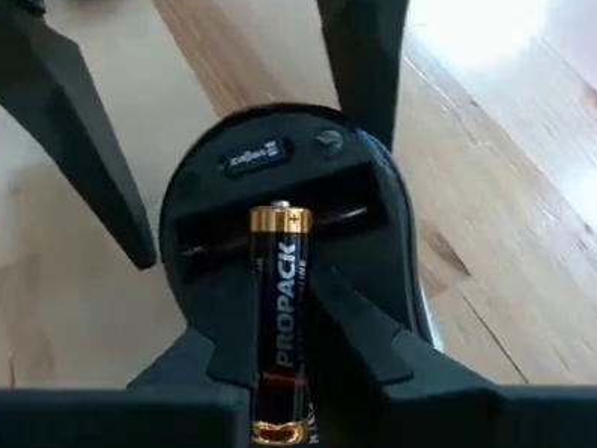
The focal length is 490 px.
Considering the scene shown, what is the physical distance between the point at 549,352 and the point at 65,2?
0.218 m

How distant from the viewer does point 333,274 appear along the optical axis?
10.3cm

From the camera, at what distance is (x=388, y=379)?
63 mm

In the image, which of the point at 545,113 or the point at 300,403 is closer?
the point at 300,403

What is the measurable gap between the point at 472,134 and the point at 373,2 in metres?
0.081

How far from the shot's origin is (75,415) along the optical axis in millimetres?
32

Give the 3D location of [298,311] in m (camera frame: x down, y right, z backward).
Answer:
(0.017, 0.000, -0.093)

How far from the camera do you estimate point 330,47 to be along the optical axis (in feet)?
0.395

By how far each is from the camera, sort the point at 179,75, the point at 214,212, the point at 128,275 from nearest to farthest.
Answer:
1. the point at 214,212
2. the point at 128,275
3. the point at 179,75

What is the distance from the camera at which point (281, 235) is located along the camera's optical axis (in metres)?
0.094

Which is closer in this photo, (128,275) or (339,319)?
(339,319)

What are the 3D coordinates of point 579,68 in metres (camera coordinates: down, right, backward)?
(-0.060, 0.108, -0.198)

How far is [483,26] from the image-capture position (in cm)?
20.5

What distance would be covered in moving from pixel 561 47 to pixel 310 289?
171mm

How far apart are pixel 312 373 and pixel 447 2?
0.179 meters

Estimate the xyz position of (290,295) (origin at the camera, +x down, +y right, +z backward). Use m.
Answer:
(0.013, -0.002, -0.093)

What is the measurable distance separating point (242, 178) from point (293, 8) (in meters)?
0.116

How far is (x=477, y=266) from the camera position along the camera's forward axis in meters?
0.155

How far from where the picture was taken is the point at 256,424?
89 millimetres

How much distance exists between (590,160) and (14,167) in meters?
0.198

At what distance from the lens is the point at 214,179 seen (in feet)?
0.389

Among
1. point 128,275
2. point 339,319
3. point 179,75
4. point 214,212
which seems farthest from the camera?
point 179,75
